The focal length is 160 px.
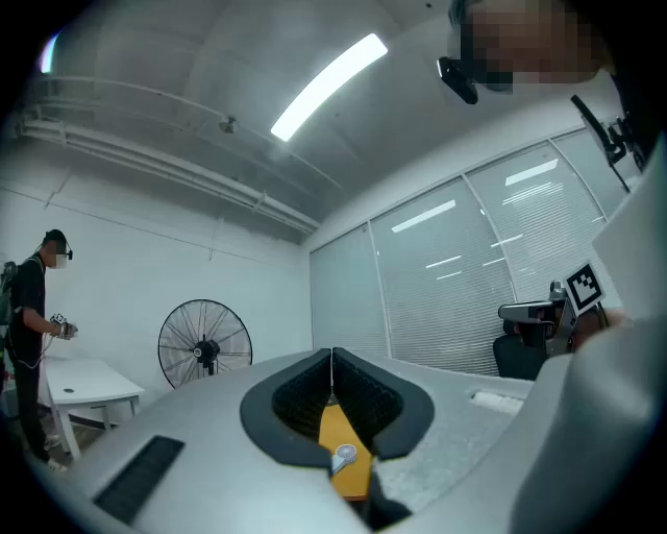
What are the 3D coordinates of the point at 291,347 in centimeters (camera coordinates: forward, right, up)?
(197.5, -57.9, -110.5)

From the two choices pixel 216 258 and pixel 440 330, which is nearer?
pixel 440 330

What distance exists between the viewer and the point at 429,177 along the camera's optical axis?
1.405 metres

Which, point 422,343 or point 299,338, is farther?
point 299,338

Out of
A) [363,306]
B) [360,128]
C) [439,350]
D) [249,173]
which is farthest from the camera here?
[249,173]

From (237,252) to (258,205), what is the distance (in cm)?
71.6

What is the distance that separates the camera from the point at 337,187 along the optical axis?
250.3 cm

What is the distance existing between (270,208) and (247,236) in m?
0.563

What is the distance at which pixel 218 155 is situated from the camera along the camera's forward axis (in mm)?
1862

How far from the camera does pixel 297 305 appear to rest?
7.615ft

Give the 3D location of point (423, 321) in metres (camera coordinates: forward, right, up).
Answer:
(1.215, 0.776, -0.474)

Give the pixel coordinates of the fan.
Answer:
[342,455]

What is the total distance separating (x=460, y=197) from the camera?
1178 mm

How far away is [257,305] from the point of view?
192.5 cm

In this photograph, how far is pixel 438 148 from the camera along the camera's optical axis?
1365 millimetres

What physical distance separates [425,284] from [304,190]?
2.322 metres

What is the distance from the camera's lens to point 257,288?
6.609ft

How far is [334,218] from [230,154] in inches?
77.88
